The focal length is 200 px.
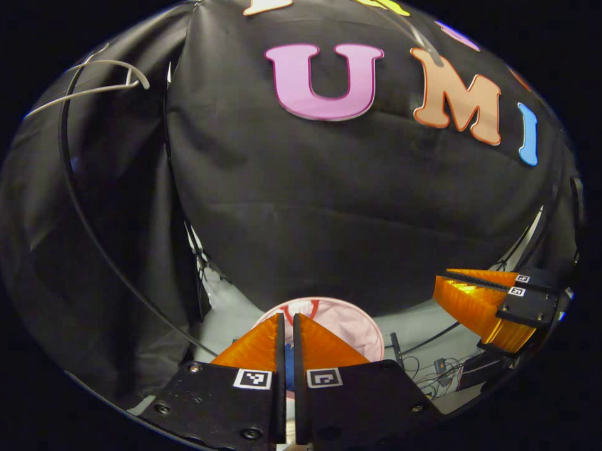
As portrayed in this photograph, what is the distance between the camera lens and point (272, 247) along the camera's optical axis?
0.57 metres

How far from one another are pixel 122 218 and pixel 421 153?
0.74 m

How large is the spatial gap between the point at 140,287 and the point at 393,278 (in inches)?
30.09

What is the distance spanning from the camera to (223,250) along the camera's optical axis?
60.8cm

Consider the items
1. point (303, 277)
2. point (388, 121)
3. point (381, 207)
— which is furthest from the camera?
point (303, 277)

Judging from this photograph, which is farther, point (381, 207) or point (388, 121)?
point (381, 207)

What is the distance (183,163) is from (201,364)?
573 millimetres

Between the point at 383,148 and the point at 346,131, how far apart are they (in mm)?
99

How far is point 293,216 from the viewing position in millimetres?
523

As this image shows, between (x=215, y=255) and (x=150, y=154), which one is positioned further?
(x=215, y=255)

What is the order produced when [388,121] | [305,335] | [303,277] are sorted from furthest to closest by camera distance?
[303,277]
[388,121]
[305,335]

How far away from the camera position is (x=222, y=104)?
16.19 inches

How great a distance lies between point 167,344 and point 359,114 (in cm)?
98.3

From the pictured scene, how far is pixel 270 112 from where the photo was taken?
417 mm

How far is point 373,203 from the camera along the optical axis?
48.4 cm

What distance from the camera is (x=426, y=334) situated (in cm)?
61.1

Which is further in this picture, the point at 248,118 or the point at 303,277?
the point at 303,277

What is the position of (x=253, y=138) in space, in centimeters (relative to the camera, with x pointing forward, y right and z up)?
(44.9, -11.5, 25.0)

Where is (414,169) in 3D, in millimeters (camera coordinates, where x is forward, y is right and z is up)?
(422, 281, 157)

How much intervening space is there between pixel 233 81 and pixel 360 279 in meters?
0.76

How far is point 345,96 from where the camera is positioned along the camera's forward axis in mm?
375

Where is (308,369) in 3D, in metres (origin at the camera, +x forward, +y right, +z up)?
(0.063, 0.004, -0.069)

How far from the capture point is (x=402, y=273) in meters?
0.57
